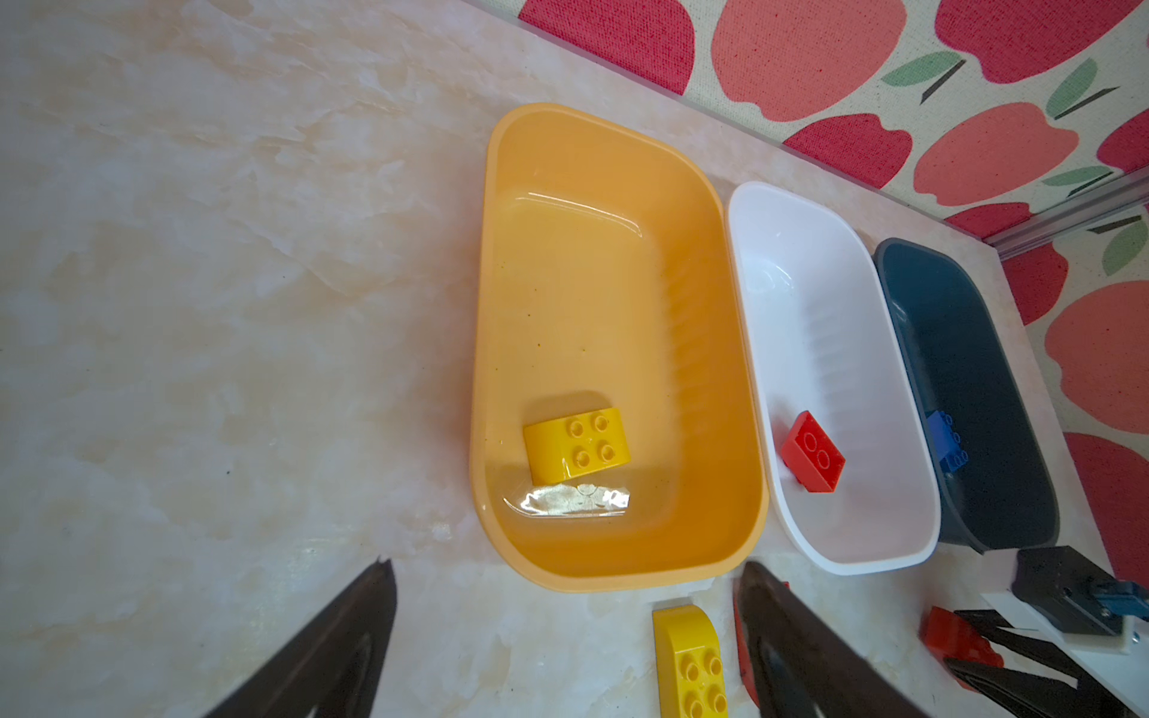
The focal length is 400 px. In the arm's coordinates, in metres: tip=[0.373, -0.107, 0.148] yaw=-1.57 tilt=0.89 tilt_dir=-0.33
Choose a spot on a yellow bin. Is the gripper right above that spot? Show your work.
Yellow bin: at (608, 292)
Going straight down, the gripper lands at: (493, 556)
Gap right in the image ≈ 0.089 m
Gap up in the image ≈ 0.155 m
Image right, in the arm's axes = (cos(yaw), sin(yaw)) = (cos(-1.57), sin(-1.57)) = (0.001, -1.000)
Image up, in the arm's axes = (-sin(yaw), cos(yaw)) = (1.000, 0.001)
Move = gap right × image right + gap up × image up = 0.089 × (0.001, -1.000) + 0.155 × (1.000, 0.001) = (0.155, -0.089) m
New position = tip + move = (0.373, -0.107) + (0.155, -0.089) = (0.528, -0.196) m
Distance to move = √(0.155² + (-0.089)²) = 0.179 m
Lined up (within 0.02 m)? 0.179 ≥ 0.02, so no
